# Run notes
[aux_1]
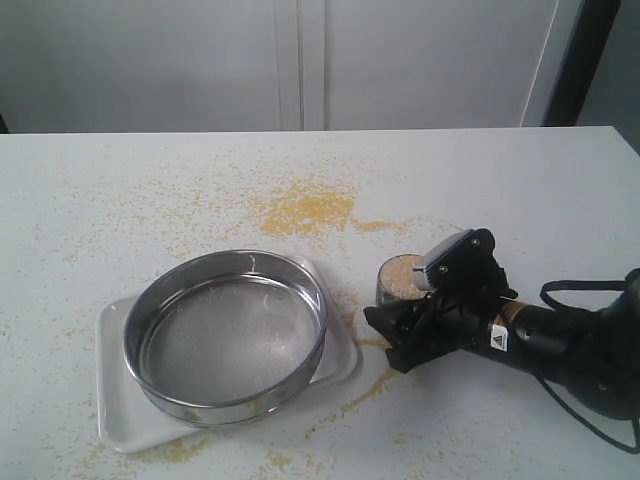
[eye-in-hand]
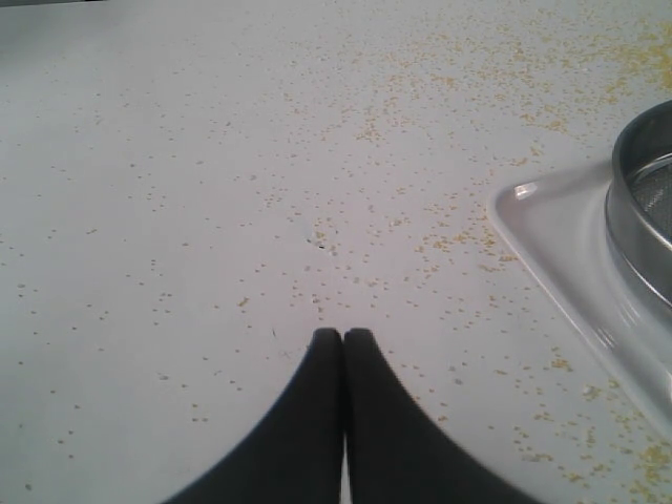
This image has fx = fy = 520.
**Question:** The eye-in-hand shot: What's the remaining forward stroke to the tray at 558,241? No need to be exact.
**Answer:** 190 millimetres

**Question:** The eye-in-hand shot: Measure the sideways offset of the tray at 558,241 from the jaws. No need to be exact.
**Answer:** 133 millimetres to the right

